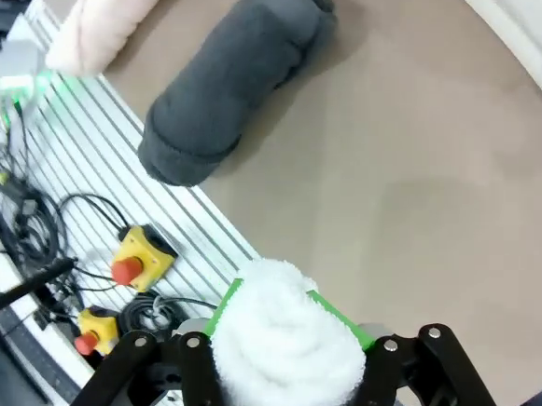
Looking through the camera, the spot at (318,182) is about 30.9 centimetres away.
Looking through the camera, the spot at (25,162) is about 59.3 centimetres away.
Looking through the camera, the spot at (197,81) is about 24.4 centimetres away.
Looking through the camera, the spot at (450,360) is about 8.7 centimetres away.
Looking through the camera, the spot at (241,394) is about 8.6 centimetres away.
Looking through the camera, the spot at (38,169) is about 58.6 centimetres away.
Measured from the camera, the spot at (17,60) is 47.7 centimetres away.
